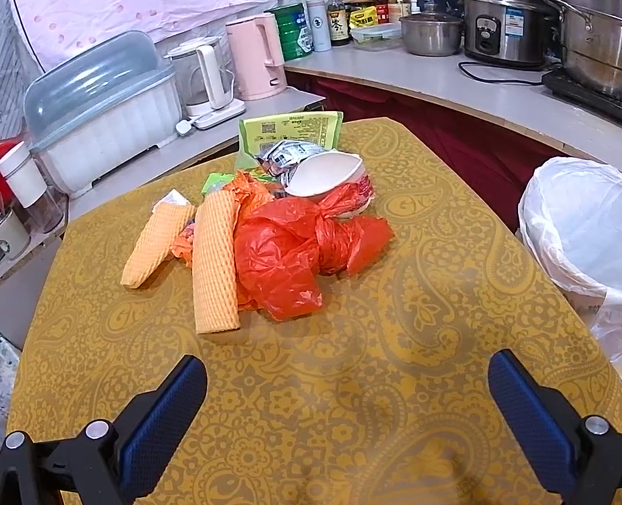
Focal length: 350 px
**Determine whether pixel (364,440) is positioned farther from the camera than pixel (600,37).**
No

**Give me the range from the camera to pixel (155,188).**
Estimated at 57.8 centimetres.

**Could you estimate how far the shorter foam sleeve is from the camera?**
Close to 40.9 centimetres.

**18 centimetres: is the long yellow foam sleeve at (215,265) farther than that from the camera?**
Yes

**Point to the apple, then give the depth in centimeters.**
The camera can't see the apple from here.

